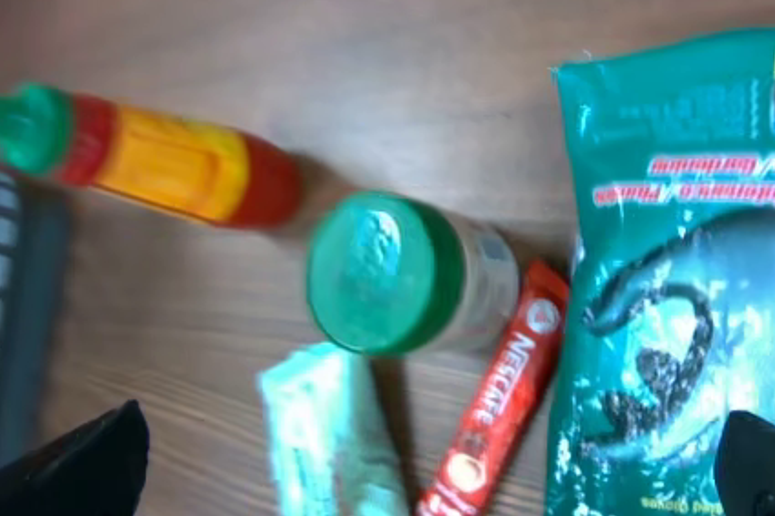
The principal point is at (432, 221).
Operator: What is the position of the red sachet relative to the gripper's fingertip point, as x, y, z in meters with camera axes x forward, y right, z down?
Robot: (0.178, 0.028, 0.051)
Operator: Find the displacement vector from the gripper fingertips to the green packet, in meters, with components along the camera axes, x forward, y right, z down.
Robot: (0.100, 0.111, -0.021)
